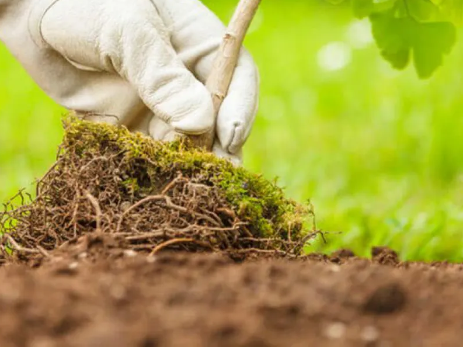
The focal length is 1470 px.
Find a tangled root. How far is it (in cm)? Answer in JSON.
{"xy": [150, 199], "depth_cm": 91.2}
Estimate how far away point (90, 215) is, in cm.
91.5
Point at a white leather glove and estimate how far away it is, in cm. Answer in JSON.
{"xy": [106, 34], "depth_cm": 94.9}
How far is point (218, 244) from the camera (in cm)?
90.1
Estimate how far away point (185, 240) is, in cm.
88.8
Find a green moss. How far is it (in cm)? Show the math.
Location: (194, 167)
Opposite edges: (66, 125), (307, 222)
Span in the image = sqrt((307 - 66)^2 + (222 - 125)^2) = 260 px
Physical span ≈ 16.4 cm
Depth = focal length * physical span / span in the image = 1470 * 16.4 / 260 = 92.7 cm
